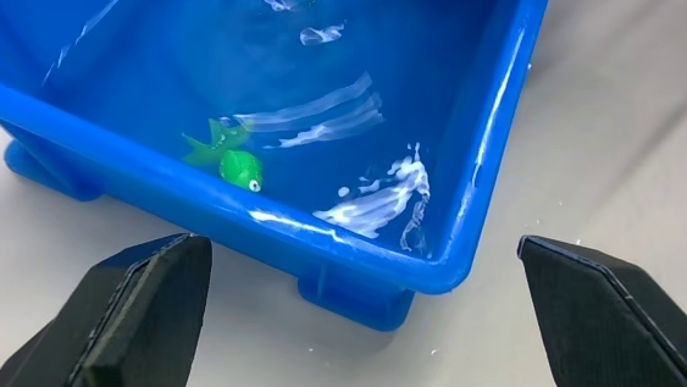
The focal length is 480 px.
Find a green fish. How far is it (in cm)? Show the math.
Location: (234, 160)
Opposite edges: (220, 160), (261, 176)
Size in pixels = sqrt((261 - 220)^2 + (176 - 160)^2) = 44 px
Real size: about 1.9 cm
Distance = focal length * real size / size in pixels = 480 * 1.9 / 44 = 20.7 cm
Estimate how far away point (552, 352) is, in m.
0.086
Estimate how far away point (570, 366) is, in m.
0.080
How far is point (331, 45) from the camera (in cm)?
23.5
